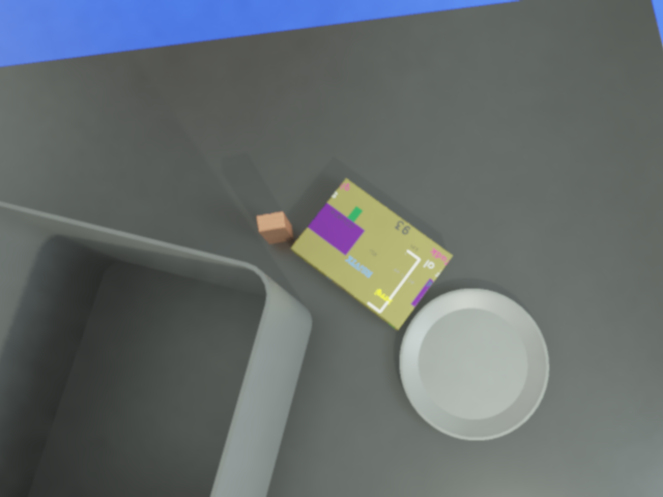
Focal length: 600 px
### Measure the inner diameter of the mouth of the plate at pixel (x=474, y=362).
15.9 centimetres.

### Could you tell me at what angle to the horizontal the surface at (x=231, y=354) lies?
0°.

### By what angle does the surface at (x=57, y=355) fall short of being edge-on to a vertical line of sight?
0°.

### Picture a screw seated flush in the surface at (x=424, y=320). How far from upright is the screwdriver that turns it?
29°.

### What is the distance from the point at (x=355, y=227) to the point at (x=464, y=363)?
19.6 centimetres.

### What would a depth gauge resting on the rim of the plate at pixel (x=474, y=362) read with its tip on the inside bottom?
1.0 centimetres.

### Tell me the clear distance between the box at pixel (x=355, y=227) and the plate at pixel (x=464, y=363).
0.7 centimetres.

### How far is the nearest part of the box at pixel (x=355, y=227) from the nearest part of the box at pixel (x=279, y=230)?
0.9 centimetres.

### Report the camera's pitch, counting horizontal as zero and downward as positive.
78°.

